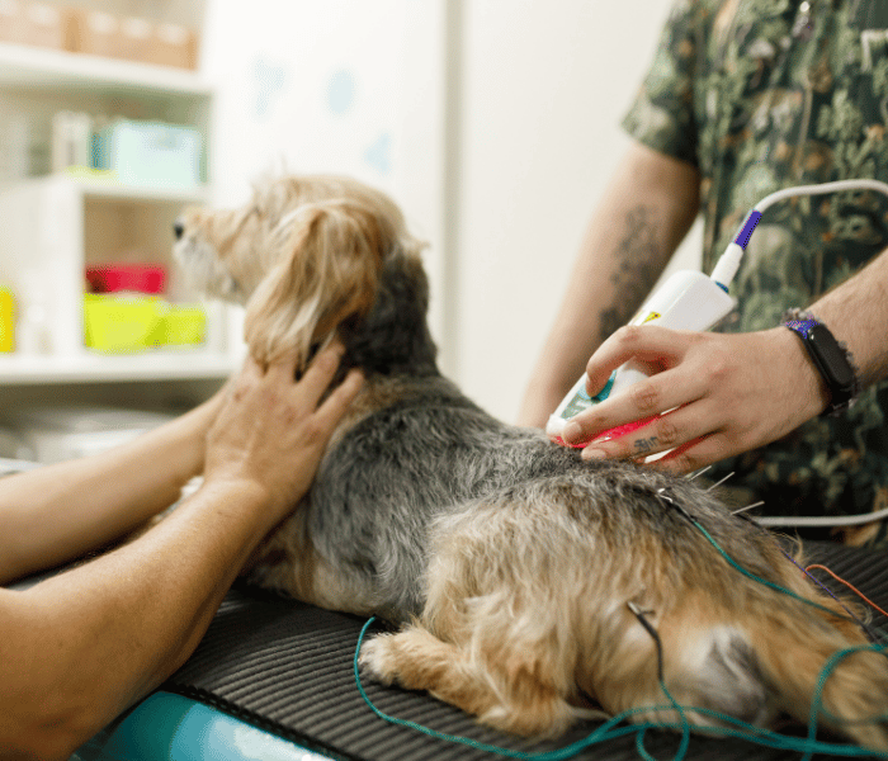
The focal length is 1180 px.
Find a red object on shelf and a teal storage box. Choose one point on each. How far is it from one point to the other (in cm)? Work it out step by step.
Red object on shelf: pixel (127, 278), depth ~ 203.3 cm
Teal storage box: pixel (150, 154), depth ~ 203.5 cm
Gap across the image ~ 21.8 cm
Depth gap = 203.5 - 203.3 = 0.2 cm
Total distance = sqrt(gap across the image**2 + depth gap**2) = sqrt(21.8**2 + 0.2**2) = 21.8 cm
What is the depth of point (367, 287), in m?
1.183
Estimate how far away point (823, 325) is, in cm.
100.5
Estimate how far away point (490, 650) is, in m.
0.958
